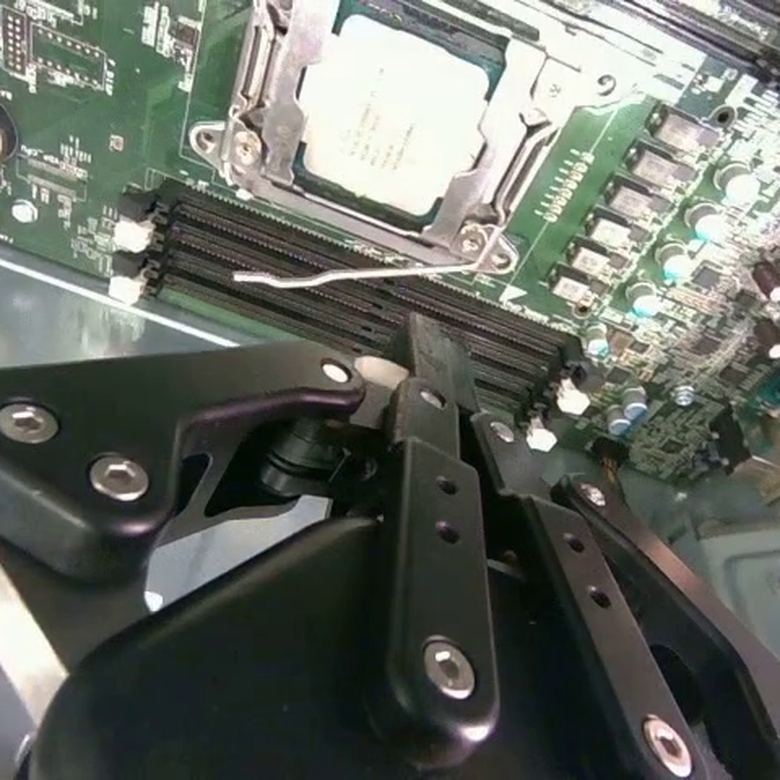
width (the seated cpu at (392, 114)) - 44mm
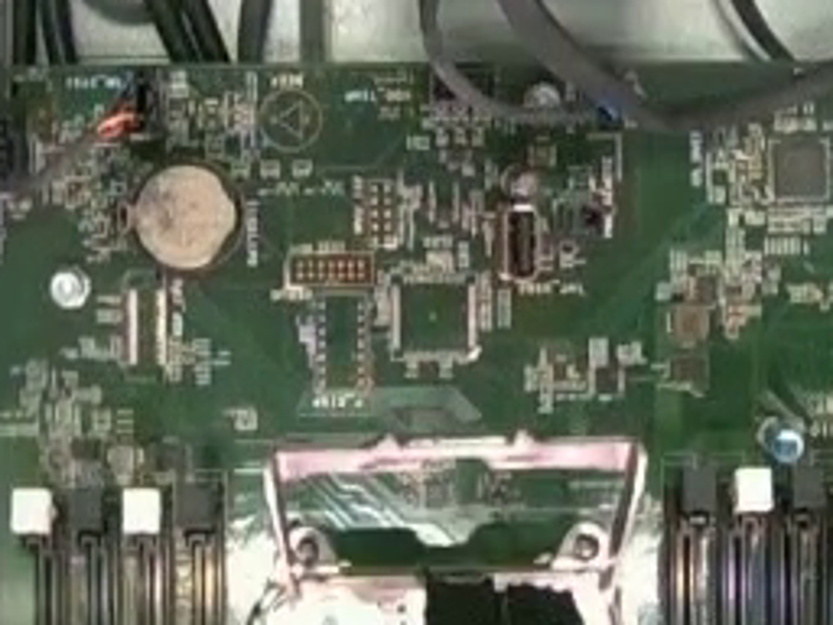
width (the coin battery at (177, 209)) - 22mm
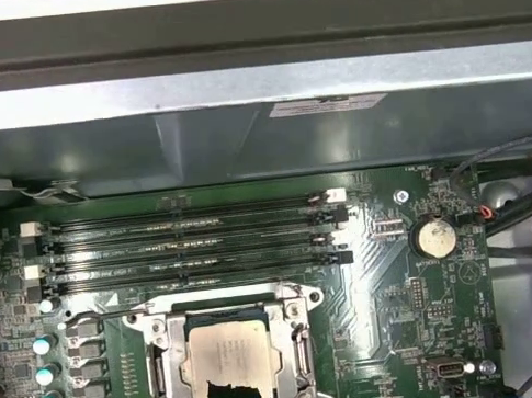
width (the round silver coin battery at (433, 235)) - 22mm
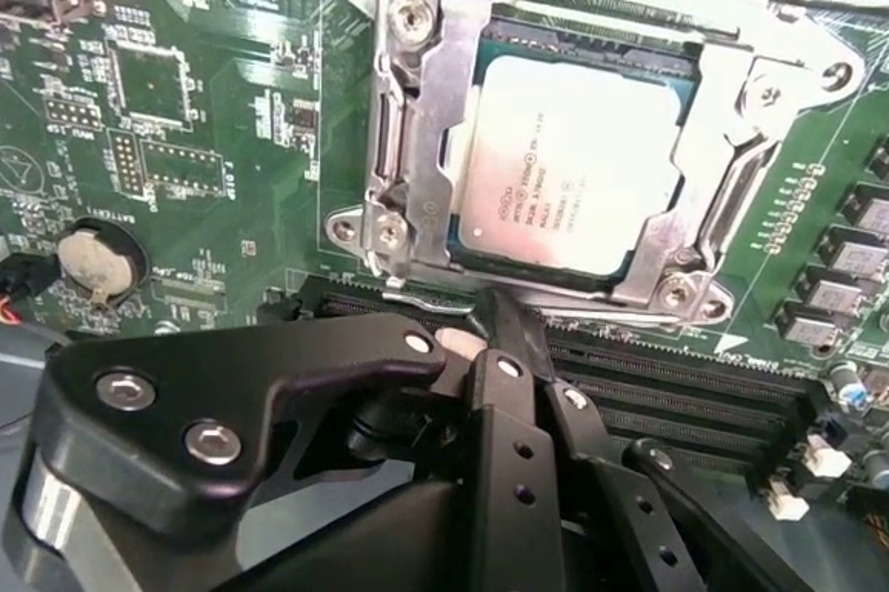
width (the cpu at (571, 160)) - 44mm
